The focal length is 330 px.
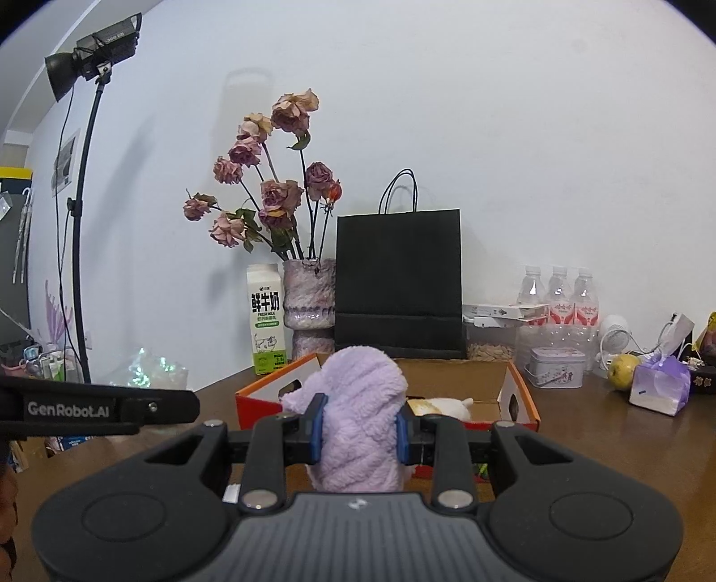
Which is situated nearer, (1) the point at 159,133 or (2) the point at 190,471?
(2) the point at 190,471

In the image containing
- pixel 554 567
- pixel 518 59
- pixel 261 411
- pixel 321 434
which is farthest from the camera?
pixel 518 59

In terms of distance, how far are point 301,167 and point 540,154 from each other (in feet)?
1.92

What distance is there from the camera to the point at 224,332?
3.032 ft

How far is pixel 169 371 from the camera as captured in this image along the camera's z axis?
17.1 centimetres

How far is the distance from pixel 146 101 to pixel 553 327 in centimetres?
163.7

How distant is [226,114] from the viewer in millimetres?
836

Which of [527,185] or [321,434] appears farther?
[527,185]

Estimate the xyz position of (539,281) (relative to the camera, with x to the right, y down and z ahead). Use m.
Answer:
(0.383, -0.088, 0.633)

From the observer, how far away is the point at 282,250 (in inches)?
27.39

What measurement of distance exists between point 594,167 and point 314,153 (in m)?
0.69

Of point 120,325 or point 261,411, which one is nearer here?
point 261,411

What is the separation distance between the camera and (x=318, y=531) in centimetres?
4.8

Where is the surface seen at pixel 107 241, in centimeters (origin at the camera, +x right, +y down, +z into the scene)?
(-106.2, -34.2, 107.9)

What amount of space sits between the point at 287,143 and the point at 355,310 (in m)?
0.50

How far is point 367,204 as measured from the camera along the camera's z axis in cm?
74.2

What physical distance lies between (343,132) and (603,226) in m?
0.66

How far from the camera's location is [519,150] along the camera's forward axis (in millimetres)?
613

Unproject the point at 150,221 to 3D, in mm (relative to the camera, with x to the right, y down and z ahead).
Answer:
(-748, -362, 981)

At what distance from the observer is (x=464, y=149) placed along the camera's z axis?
0.65 meters

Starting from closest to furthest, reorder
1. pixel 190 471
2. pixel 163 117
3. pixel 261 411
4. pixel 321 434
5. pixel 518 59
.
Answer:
1. pixel 190 471
2. pixel 321 434
3. pixel 261 411
4. pixel 518 59
5. pixel 163 117

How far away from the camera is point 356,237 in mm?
654

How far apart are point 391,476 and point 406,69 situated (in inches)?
35.15
